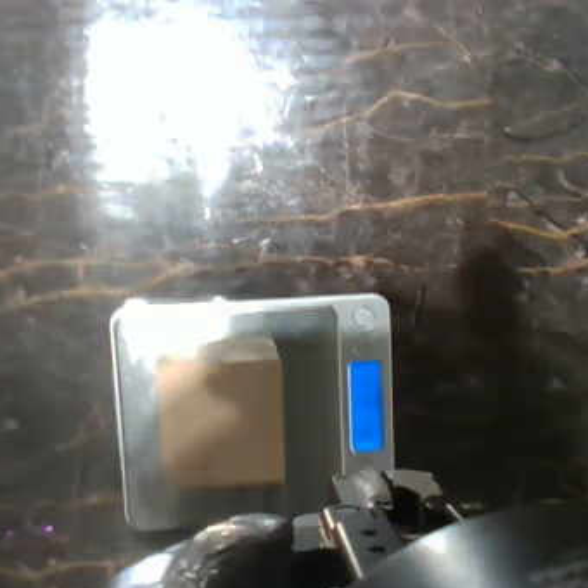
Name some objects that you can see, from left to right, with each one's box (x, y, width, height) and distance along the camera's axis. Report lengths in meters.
- silver digital scale: [111, 294, 283, 237], 0.358 m
- brown cardboard box: [157, 337, 128, 152], 0.296 m

